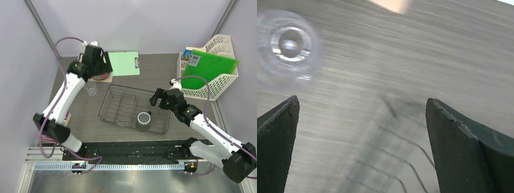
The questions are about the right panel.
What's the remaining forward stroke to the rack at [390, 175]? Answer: 0.052 m.
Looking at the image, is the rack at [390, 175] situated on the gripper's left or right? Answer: Right.
